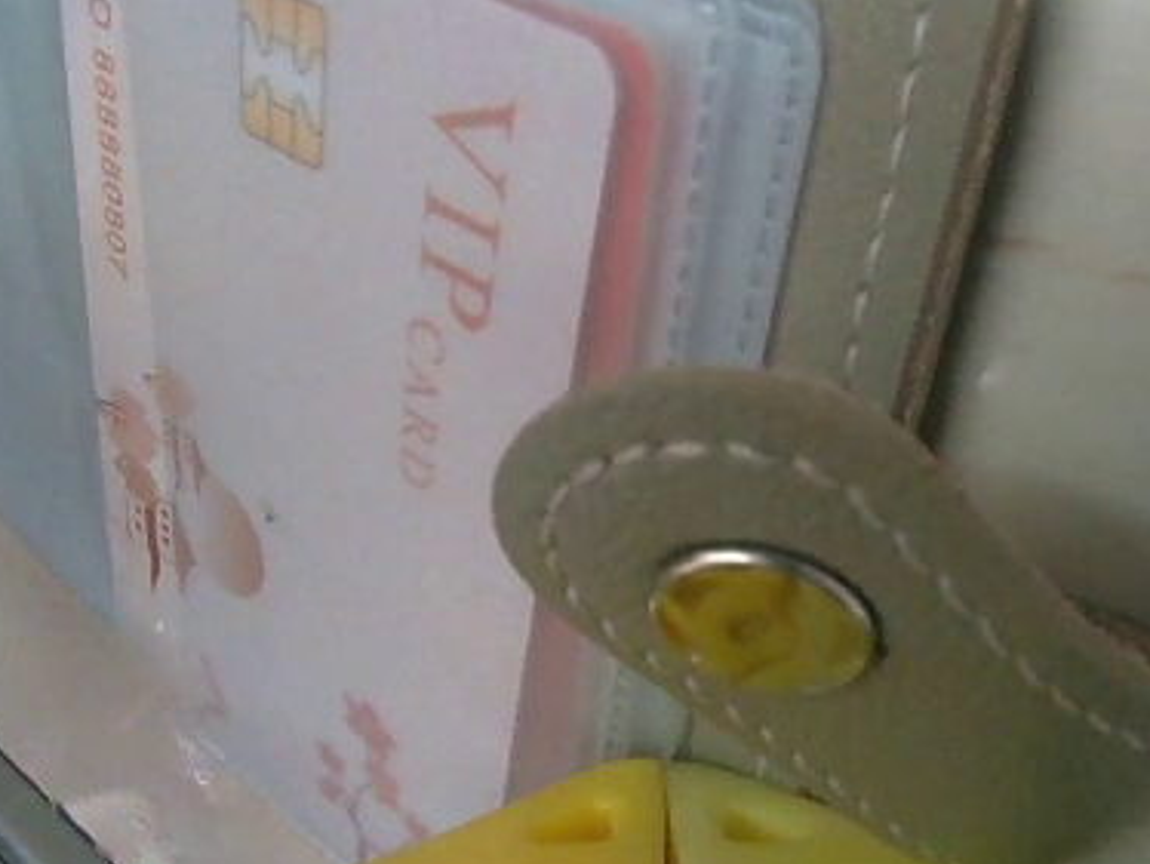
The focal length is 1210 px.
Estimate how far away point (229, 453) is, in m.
0.107
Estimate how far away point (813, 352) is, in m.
0.068
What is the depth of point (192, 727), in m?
0.136
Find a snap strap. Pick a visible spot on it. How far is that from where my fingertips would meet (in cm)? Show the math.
Where the fingertips would meet: pixel (678, 822), depth ~ 9.4 cm
Snap strap: pixel (825, 604), depth ~ 5.9 cm
Ahead = object depth - fingertip depth = 5.9 - 9.4 = -3.5 cm
Right of the fingertips ~ 0.7 cm
Down from the fingertips ~ -2.3 cm
Total distance = sqrt(ahead**2 + right**2 + down**2) = sqrt((-3.5)**2 + 0.7**2 + (-2.3)**2) = 4.2 cm
